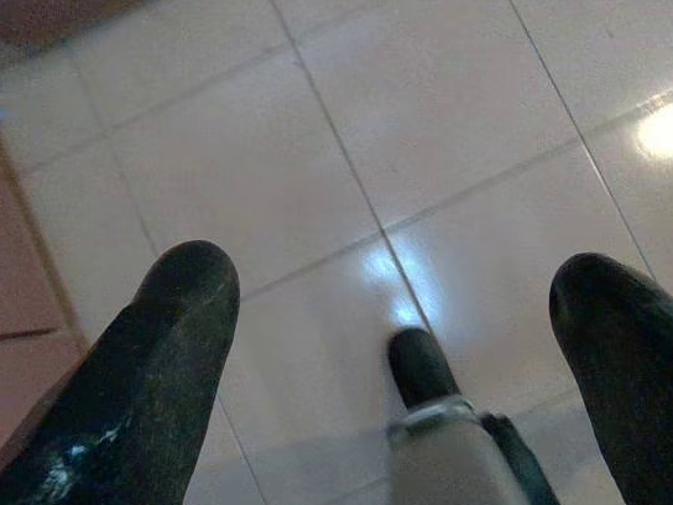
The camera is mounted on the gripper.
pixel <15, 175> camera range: 68.4 centimeters.
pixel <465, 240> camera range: 64.1 centimeters.
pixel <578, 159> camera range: 63.3 centimeters.
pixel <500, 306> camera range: 62.8 centimeters.
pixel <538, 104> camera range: 64.3 centimeters.
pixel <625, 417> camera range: 7.4 centimeters.
